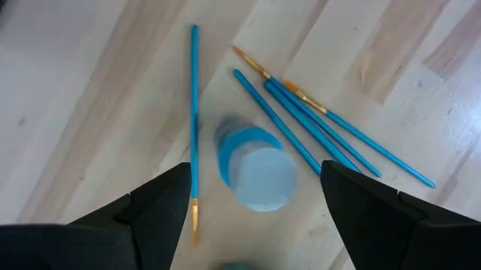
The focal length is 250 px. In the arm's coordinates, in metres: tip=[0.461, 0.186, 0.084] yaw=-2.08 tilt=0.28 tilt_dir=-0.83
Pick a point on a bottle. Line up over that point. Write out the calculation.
Bottle: at (258, 169)
Spot straight below the gripper: (263, 174)
Error right in the picture: about -0.004 m
Error up in the picture: about 0.006 m
Picture right, in the arm's axes = (cos(yaw), sin(yaw)) = (cos(-2.08), sin(-2.08)) = (-0.487, -0.873)
Picture up, in the arm's axes = (-sin(yaw), cos(yaw)) = (0.873, -0.487)
Move = error right * picture right + error up * picture up = -0.004 * (-0.487, -0.873) + 0.006 * (0.873, -0.487) = (0.007, 0.001) m
Goal = tip + move = (0.461, 0.186) + (0.007, 0.001) = (0.468, 0.187) m
Length of the move = sqrt(0.007^2 + 0.001^2) = 0.007 m
Lined up to begin with (within 0.02 m)? 0.007 < 0.02, so yes
